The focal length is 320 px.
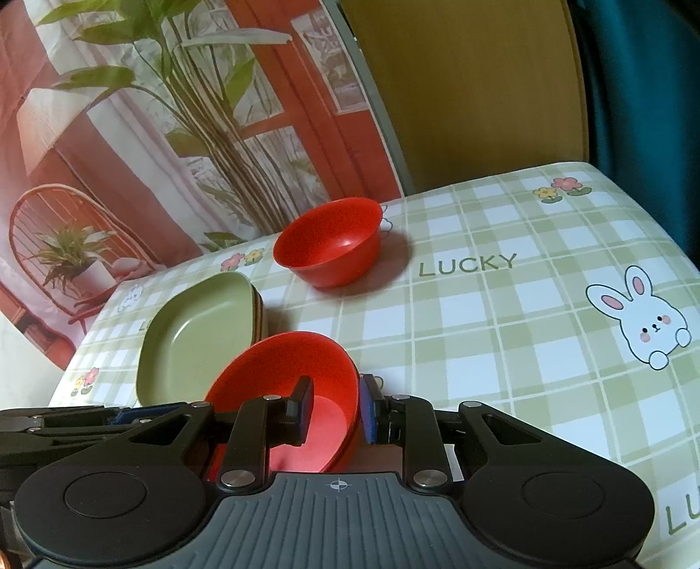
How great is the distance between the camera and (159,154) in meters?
0.43

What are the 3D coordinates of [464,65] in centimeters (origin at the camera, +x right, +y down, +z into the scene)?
(17.2, -31.8, 32.0)

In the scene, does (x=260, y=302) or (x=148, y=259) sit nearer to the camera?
(x=260, y=302)

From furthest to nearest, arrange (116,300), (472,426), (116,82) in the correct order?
(116,300), (116,82), (472,426)

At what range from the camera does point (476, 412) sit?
0.08 m

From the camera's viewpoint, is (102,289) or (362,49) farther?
(102,289)

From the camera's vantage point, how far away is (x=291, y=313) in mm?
331

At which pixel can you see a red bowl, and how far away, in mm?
(279, 372), 212 mm

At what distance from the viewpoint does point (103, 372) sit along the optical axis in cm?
40.7

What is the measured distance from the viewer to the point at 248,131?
15.91 inches

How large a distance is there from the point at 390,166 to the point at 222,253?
29.9 cm

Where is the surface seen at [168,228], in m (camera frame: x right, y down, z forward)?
(-0.316, -0.148, 0.555)

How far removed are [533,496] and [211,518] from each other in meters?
0.06

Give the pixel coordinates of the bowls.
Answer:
(335, 248)

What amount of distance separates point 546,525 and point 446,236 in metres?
0.32

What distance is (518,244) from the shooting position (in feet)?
0.90

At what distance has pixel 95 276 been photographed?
64.1 cm

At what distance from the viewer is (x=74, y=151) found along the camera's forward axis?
0.39 metres

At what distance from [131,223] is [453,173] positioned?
58.8 cm
